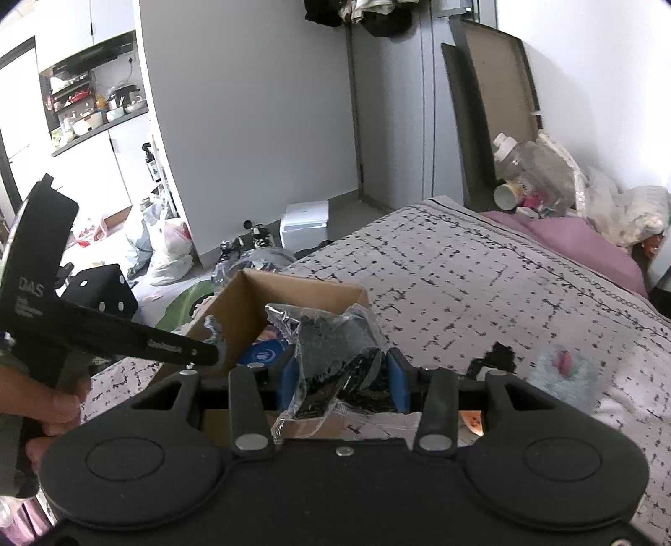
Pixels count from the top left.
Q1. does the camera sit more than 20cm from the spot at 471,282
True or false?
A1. true

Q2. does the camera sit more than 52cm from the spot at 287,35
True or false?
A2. true

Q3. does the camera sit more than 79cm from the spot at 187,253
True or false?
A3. true

